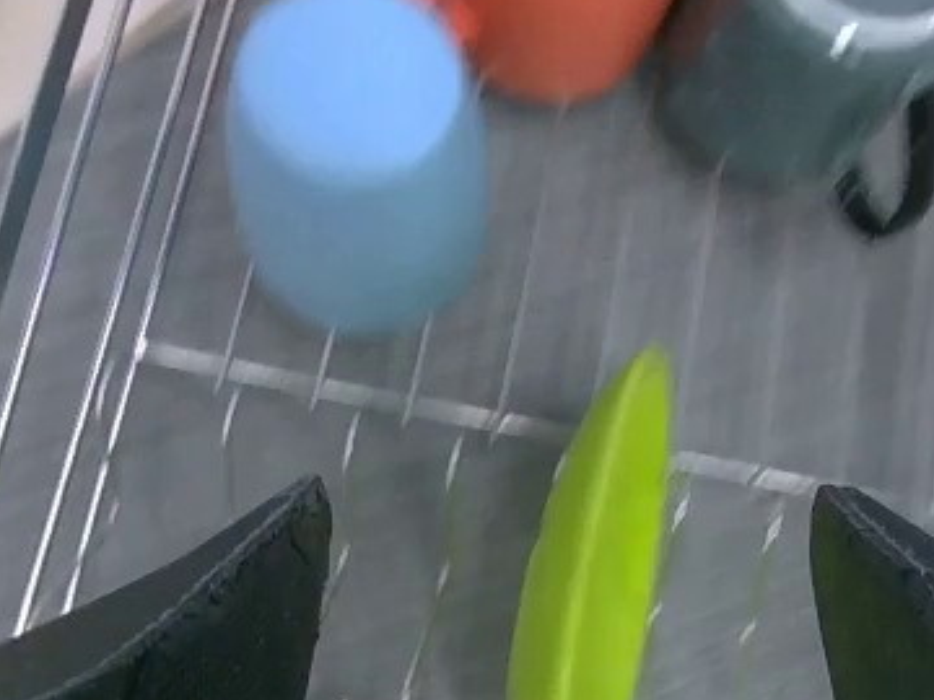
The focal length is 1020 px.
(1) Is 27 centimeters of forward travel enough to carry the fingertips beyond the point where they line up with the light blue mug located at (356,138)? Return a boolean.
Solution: True
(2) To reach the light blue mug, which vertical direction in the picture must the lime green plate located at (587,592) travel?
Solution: Up.
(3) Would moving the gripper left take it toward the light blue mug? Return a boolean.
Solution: True
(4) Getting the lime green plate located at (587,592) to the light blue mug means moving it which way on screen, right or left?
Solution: Left.
